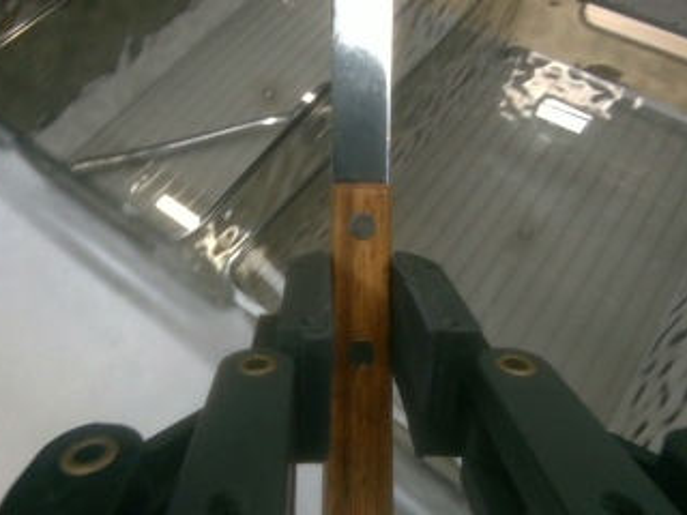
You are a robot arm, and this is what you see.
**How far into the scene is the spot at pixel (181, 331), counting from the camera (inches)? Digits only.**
9.0

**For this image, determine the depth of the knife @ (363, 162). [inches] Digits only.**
3.6

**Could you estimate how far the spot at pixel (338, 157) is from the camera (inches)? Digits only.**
3.6

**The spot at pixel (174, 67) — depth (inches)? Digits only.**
12.2

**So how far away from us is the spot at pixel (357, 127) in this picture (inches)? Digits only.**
3.7

